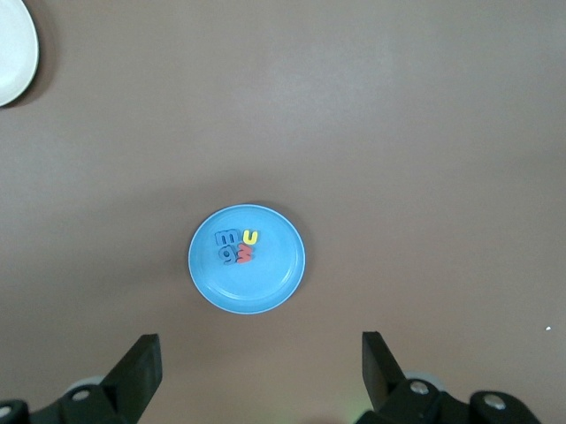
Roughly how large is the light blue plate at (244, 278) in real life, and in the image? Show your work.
Actual size ≈ 19.6 cm
Edge pixels: (188, 259), (304, 259)
Size in the image = 304 - 188 = 116 px
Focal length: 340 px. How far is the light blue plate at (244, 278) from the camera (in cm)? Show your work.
Distance = focal length · actual size / size in the image = 340 · 19.6 / 116 = 57.4 cm
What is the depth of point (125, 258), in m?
0.593
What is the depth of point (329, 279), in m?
0.622
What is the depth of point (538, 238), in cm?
62.5
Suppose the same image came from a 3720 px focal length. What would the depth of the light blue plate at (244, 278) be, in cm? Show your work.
Distance = focal length · actual size / size in the image = 3720 · 19.6 / 116 = 628.6 cm
